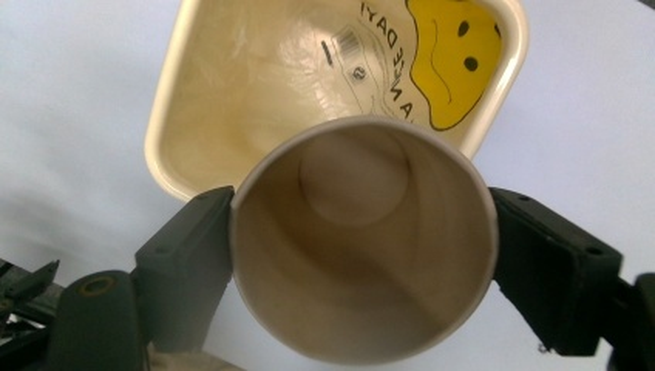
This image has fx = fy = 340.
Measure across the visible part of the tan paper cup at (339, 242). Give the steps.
True size: about 6.4 cm
Edges: (234, 257), (494, 222)
Apparent size = sqrt((494 - 234)^2 + (257 - 222)^2) = 262 px
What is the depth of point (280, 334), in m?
0.08
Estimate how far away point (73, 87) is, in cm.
31.5
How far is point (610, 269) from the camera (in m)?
0.06
